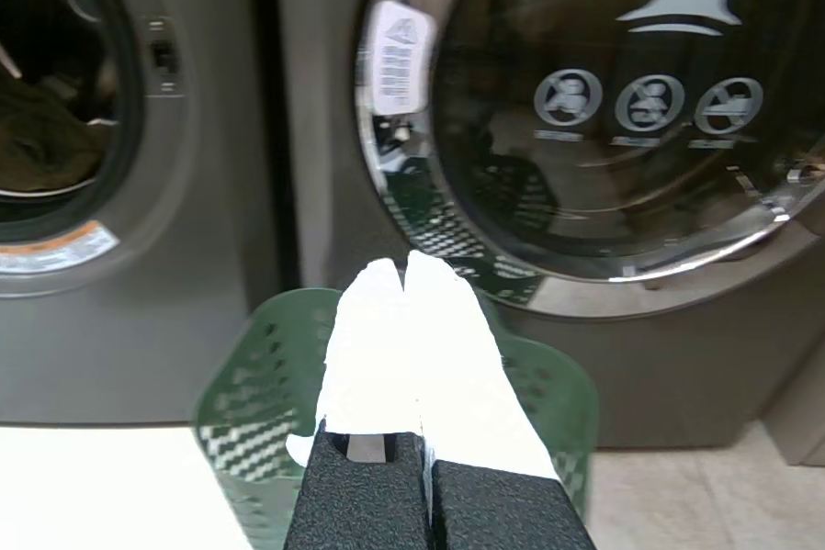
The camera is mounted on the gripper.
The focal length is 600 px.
**Question:** Determine the physical width of the white label located at (401, 25). I need it in cm.
**Answer:** 5.2

